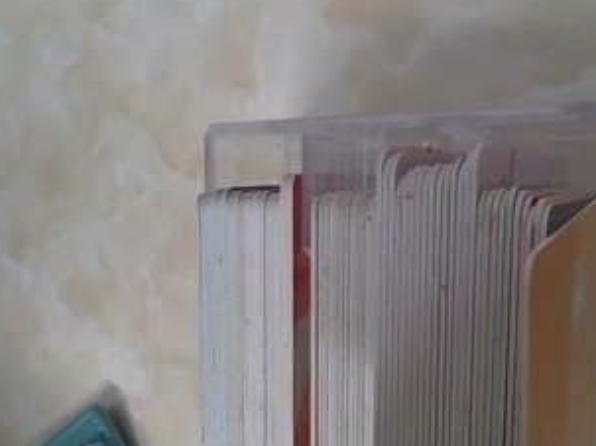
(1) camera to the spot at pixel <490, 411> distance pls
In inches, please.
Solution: That's 3.7 in.
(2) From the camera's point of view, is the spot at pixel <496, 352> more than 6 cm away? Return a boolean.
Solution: true
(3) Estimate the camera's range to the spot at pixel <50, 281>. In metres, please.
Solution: I'd say 0.293 m.
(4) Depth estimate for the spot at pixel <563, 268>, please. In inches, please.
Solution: 3.8 in.
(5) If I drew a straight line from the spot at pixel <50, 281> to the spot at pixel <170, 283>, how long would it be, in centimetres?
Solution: approx 6.6 cm
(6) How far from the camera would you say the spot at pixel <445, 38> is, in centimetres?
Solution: The camera is 18.1 cm from the spot at pixel <445, 38>.
